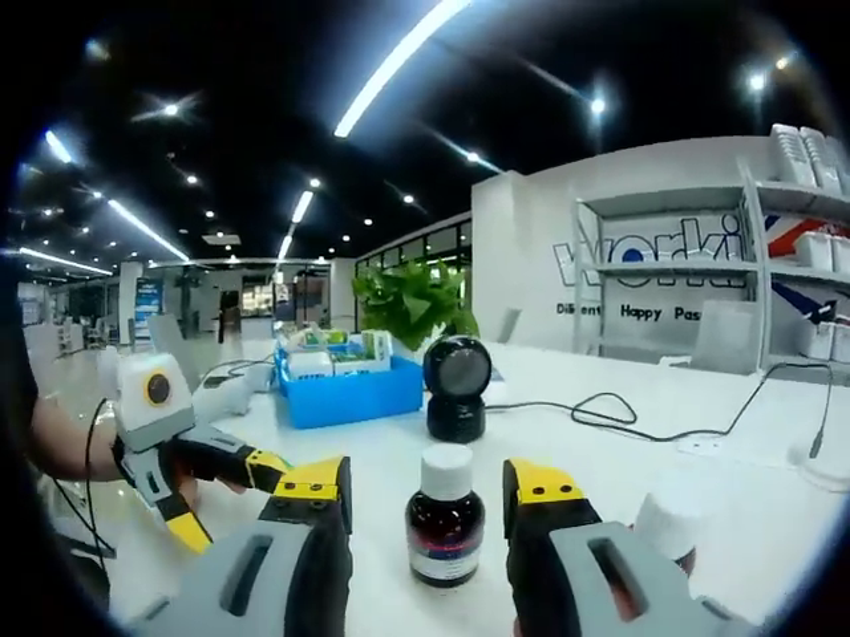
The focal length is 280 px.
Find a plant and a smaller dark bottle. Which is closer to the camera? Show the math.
Plant: at (405, 304), depth ≈ 68.5 cm
Smaller dark bottle: at (444, 516), depth ≈ 12.4 cm
Compare the depths: 12.4 < 68.5
Answer: smaller dark bottle
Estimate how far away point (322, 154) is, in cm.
273.4
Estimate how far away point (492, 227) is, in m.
3.16
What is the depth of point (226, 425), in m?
0.33
